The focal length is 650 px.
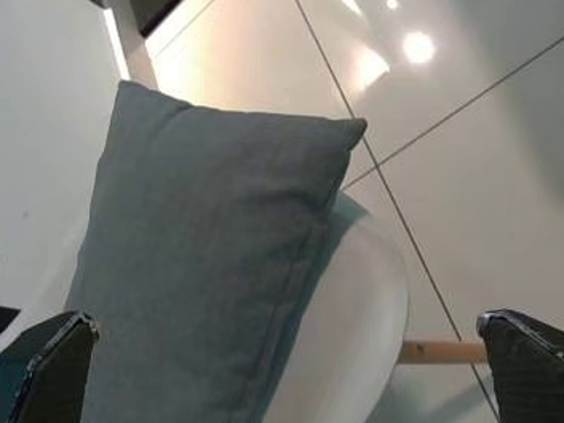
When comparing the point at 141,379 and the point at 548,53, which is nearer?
the point at 141,379

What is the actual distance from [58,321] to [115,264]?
18.62 inches

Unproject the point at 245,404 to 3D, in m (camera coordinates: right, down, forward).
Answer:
(-0.031, 0.163, 0.538)

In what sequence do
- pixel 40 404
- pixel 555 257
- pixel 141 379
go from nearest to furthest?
1. pixel 40 404
2. pixel 141 379
3. pixel 555 257

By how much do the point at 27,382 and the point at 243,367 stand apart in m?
0.457

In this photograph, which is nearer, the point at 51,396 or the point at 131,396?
the point at 51,396

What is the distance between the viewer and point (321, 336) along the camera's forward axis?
55.7 cm

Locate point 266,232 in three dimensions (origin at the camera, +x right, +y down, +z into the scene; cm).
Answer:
(-1.3, 1.7, 51.2)

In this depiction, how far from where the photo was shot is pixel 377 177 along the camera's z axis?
1035mm

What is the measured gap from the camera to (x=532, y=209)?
0.889 metres

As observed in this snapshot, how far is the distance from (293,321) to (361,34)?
2.256 ft

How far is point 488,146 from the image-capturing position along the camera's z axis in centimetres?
94.2

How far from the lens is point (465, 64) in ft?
3.239

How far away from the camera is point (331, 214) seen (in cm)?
58.1

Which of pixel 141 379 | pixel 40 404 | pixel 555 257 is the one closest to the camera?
pixel 40 404

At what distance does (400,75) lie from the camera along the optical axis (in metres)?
1.051

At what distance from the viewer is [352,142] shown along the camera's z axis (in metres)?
0.526

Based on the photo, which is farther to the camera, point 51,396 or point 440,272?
point 440,272

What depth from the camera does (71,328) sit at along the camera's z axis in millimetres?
96

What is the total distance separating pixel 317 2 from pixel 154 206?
776 mm

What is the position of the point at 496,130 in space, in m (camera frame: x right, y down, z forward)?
(0.297, -0.112, 0.942)

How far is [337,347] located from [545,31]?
61.9cm

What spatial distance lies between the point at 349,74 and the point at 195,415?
0.741 meters
